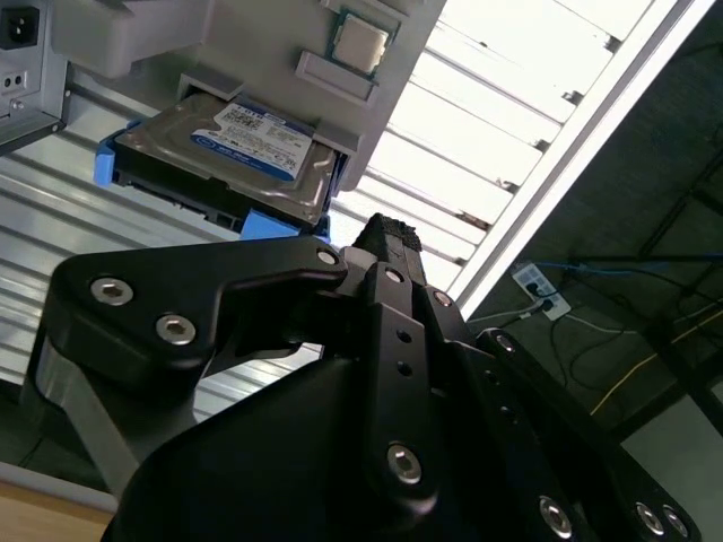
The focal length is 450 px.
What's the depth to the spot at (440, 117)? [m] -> Looks like 0.344 meters.
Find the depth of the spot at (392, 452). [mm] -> It's 65 millimeters away.
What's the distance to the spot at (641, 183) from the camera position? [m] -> The camera is 1.203 meters from the spot at (641, 183).
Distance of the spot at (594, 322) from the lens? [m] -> About 1.452 meters from the camera.
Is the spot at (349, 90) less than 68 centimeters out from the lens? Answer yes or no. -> Yes
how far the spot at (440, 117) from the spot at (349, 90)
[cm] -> Around 7.3 centimeters, point to point.
